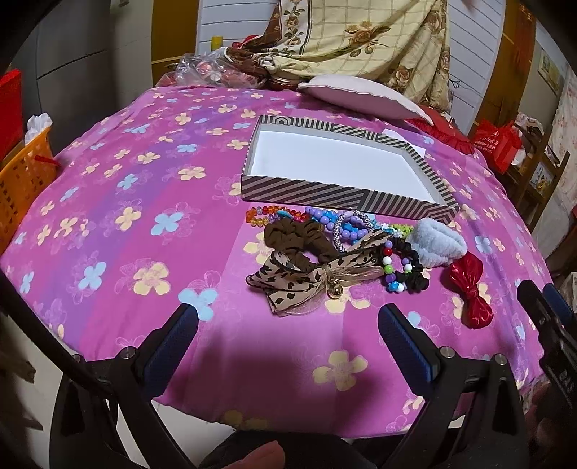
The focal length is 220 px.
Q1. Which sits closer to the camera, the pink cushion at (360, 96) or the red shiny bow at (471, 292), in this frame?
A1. That's the red shiny bow.

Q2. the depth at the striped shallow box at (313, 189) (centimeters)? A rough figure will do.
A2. Its depth is about 25 centimeters.

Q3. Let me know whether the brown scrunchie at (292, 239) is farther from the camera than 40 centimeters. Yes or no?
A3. No

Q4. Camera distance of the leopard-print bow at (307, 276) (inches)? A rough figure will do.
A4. Depth: 7 inches.

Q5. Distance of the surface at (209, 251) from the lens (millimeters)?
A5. I'd say 212 millimeters.

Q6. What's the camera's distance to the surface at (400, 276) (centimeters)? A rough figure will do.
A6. 20 centimeters or so.

